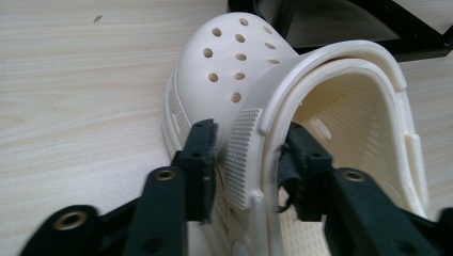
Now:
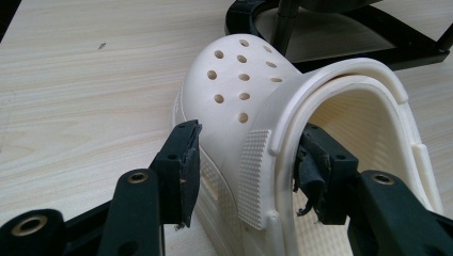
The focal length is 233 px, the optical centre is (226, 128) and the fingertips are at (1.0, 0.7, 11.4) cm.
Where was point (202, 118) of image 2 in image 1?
[195, 97]
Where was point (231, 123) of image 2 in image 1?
[223, 102]
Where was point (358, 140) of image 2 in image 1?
[352, 128]
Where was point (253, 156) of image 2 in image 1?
[242, 135]
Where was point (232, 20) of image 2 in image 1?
[234, 1]
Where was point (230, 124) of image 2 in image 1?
[222, 103]
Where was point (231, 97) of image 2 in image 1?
[225, 76]
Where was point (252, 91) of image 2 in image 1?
[248, 71]
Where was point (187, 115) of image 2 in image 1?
[180, 93]
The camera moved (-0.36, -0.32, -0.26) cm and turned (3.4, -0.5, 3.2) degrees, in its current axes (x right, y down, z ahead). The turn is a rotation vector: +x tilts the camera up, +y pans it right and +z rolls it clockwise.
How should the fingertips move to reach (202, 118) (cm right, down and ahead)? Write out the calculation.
Same point in image 1: (195, 97)
Lens distortion: small
Corrected for the turn = (195, 97) rotated by (-3.4, 0.5, -3.2) degrees = (196, 113)
Shift in x = 196 − 202 = -6 px, too small to triangulate
Depth ≈ 13.8 cm
Right of the camera = (x − centre x) × depth ÷ focal length = (202 − 226) × 13.8 ÷ 233 = -1.4 cm
Down from the camera = (y − centre y) × depth ÷ focal length = (118 − 128) × 13.8 ÷ 233 = -0.6 cm
Offset = (right, down, depth) − fingertips = (-1.4, -0.6, 13.8) − (1.0, 0.7, 11.4) = (-2.4, -1.3, 2.4) cm
Is that point where the fingertips would close? no
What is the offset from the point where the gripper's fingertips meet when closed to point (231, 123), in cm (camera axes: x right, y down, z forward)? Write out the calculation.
Same point in image 1: (223, 102)
Lens distortion: small
Corrected for the turn = (223, 102) rotated by (-3.4, 0.5, -3.2) degrees = (224, 116)
Shift in x = 224 − 231 = -7 px, too small to triangulate
Depth ≈ 12.6 cm
Right of the camera = (x − centre x) × depth ÷ focal length = (231 − 226) × 12.6 ÷ 233 = 0.3 cm
Down from the camera = (y − centre y) × depth ÷ focal length = (123 − 128) × 12.6 ÷ 233 = -0.3 cm
Offset = (right, down, depth) − fingertips = (0.3, -0.3, 12.6) − (1.0, 0.7, 11.4) = (-0.7, -1.0, 1.2) cm
Is that point where the fingertips would close? maybe
